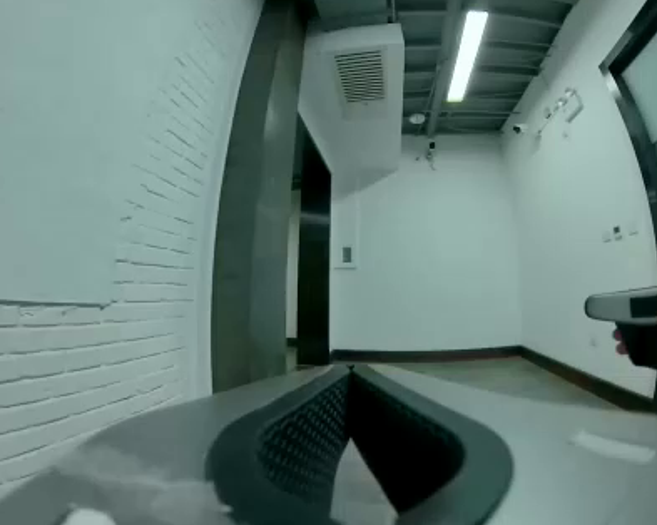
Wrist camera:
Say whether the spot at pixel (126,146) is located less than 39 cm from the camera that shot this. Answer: no
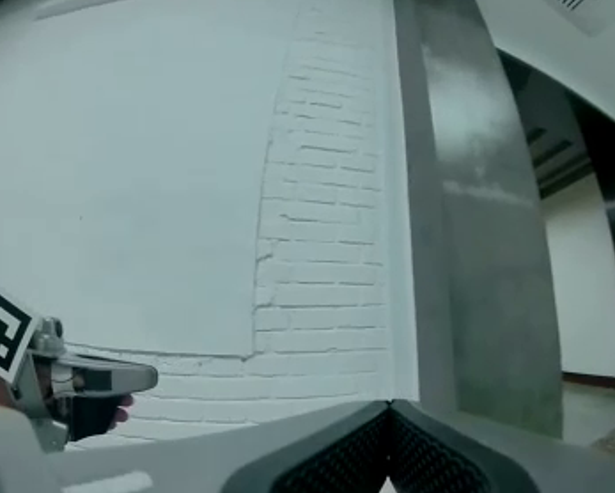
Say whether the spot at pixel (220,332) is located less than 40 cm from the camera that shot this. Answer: no
